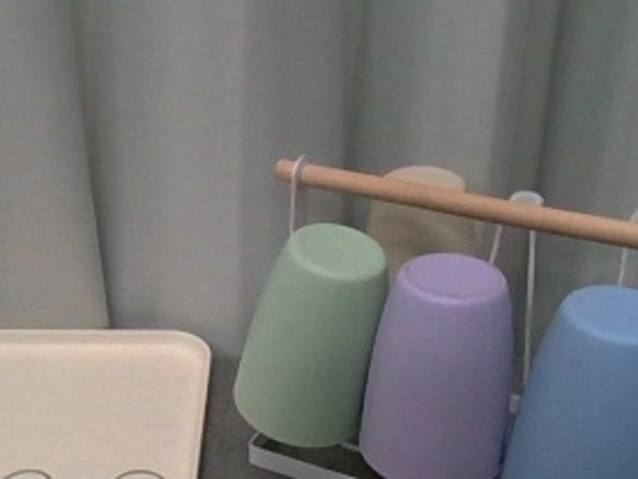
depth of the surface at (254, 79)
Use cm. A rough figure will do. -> 59
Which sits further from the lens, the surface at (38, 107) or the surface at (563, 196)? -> surface at (563, 196)
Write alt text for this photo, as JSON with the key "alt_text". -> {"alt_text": "Pastel cups hanging upside down on a rack with a wooden bar, in front of a grey curtain"}
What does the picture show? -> Several upside-down cups in soft colours sit on a rack beside a cream-coloured flat item, with a curtain behind them.
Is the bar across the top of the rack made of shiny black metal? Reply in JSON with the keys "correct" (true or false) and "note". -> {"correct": false, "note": "The bar is light brown and looks like wood."}
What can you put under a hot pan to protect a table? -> A trivet or heatproof mat
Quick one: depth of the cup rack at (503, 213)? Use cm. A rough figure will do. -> 51
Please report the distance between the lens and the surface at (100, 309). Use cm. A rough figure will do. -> 69
